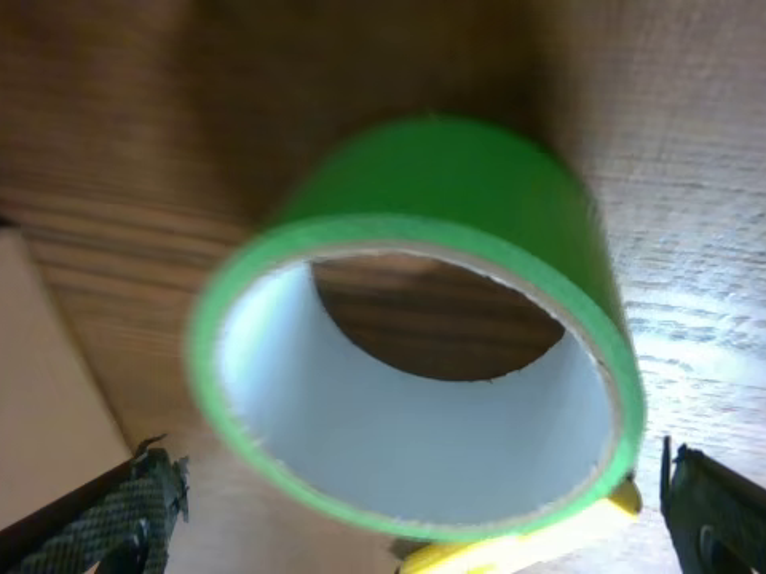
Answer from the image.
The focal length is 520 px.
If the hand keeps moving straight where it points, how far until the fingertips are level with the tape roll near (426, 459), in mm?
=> ~34 millimeters
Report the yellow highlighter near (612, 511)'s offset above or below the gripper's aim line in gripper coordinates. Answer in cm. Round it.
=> Down by 6 centimeters
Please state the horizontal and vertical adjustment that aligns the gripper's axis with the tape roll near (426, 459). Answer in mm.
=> Right by 1 millimeter, down by 28 millimeters
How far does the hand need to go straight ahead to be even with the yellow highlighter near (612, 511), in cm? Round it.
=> ~5 centimeters
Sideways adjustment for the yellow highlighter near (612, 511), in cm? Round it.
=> Right by 6 centimeters
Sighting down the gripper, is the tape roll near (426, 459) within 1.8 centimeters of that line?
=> No
